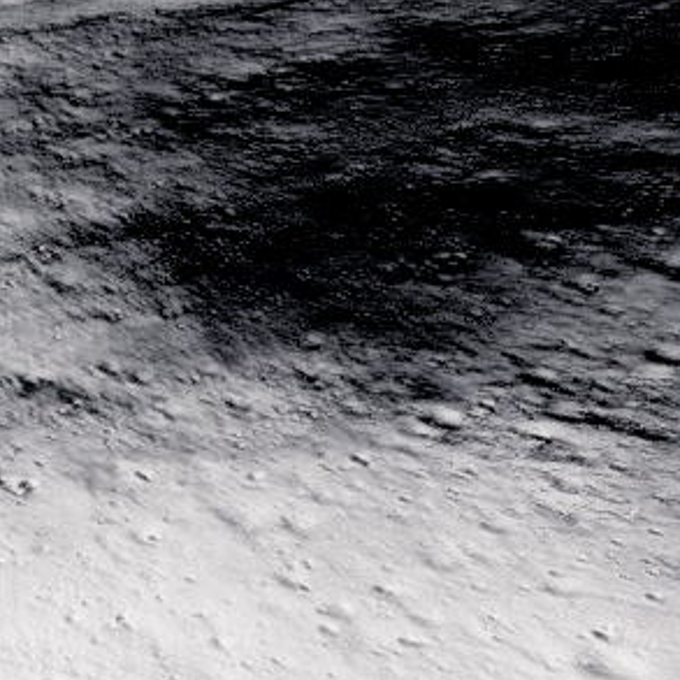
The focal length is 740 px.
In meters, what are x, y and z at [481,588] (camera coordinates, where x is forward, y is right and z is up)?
(24.10, 3.72, -6.90)

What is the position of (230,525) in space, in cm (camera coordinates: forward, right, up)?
(2676, -398, -628)

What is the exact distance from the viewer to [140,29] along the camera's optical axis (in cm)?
7017

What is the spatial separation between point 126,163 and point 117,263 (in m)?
11.6

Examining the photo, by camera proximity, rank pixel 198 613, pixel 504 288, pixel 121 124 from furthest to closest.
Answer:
pixel 121 124 → pixel 504 288 → pixel 198 613

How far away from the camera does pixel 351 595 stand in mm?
23623

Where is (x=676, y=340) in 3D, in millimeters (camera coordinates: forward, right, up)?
(33619, 12947, 383)

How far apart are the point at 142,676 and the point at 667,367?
2277 centimetres

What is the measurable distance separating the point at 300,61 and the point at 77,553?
46.9 m

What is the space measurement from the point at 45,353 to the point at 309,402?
13078 mm

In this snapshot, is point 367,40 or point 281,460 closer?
point 281,460

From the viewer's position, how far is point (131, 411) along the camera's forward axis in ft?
108

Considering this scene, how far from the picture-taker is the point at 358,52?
60.0m

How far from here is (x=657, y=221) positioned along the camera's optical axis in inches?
1565

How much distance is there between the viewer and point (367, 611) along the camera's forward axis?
904 inches

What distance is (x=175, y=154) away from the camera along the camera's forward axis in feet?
165

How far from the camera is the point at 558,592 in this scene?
2399 centimetres

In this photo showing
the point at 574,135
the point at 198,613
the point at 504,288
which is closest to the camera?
the point at 198,613

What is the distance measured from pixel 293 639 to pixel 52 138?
43273 millimetres

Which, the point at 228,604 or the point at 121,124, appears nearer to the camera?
the point at 228,604

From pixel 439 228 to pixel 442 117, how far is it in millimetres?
12397

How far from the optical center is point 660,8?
55886mm

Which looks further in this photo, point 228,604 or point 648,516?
point 648,516
